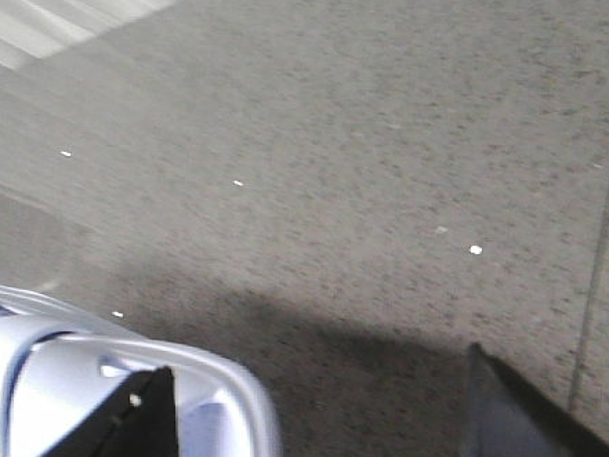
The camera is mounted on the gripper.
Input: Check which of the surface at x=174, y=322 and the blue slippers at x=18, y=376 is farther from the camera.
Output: surface at x=174, y=322
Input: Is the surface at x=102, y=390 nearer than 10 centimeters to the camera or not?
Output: no
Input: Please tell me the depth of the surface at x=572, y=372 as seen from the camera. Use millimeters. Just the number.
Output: 321
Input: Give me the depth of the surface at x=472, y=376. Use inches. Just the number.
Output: 4.3
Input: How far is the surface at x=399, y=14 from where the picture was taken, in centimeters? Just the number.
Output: 50.3
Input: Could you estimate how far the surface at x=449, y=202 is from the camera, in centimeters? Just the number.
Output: 40.7
